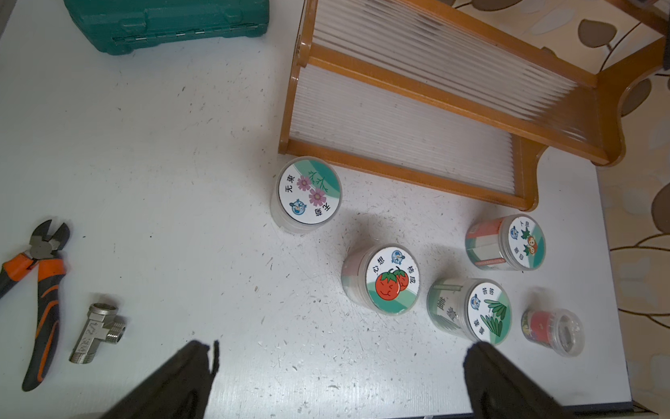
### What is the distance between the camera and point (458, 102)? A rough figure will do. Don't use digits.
Three hundred twenty-one millimetres.

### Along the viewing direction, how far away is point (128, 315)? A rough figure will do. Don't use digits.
Three hundred twenty-one millimetres.

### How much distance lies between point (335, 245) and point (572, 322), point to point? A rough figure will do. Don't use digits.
Four hundred twenty millimetres.

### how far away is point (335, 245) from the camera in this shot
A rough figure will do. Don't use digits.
Four hundred eleven millimetres.

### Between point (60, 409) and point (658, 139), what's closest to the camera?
Point (60, 409).

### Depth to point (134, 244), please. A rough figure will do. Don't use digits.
Three hundred thirty-five millimetres.

